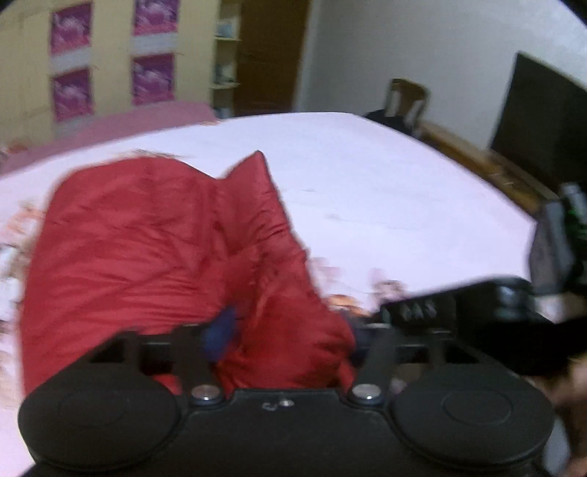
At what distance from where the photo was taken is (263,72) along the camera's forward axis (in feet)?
8.313

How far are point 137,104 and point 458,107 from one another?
98.25 inches

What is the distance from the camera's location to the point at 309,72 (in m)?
2.685

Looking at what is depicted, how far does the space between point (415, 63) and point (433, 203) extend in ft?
6.316

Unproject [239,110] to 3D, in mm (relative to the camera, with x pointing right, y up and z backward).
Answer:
(-535, 1528, -2722)

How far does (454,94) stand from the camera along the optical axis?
1410mm

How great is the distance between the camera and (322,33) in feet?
7.397

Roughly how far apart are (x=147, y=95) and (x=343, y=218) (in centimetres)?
229.5

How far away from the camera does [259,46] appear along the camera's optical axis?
89.99 inches

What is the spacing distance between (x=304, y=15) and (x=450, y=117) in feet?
6.639

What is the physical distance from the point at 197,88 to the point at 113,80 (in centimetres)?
76.7

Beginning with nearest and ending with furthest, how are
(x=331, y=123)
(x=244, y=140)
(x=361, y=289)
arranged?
(x=361, y=289)
(x=244, y=140)
(x=331, y=123)

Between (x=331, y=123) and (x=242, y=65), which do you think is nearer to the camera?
(x=331, y=123)

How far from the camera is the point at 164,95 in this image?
1.885 meters

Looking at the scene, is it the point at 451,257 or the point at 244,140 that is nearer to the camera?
the point at 451,257

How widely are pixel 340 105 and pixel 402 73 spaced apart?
0.853m

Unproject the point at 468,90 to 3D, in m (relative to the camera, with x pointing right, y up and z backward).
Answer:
(1.215, 1.065, -1.304)

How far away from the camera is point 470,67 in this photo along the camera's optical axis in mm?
1199

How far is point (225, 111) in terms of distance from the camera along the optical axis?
262.5 cm

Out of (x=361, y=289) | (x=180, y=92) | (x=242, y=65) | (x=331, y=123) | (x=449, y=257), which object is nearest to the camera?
(x=361, y=289)

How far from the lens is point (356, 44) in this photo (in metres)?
1.974

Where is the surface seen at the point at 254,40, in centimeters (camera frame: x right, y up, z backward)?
(-35.3, 216.5, -221.3)

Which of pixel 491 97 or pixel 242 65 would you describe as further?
pixel 242 65
